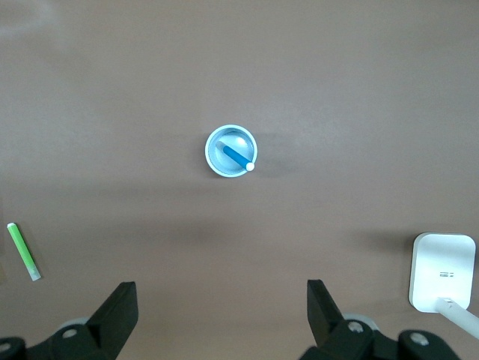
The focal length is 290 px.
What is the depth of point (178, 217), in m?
0.609
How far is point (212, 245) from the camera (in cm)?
61.3
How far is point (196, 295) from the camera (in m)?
0.623
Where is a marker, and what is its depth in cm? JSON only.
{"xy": [12, 226], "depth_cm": 60.3}
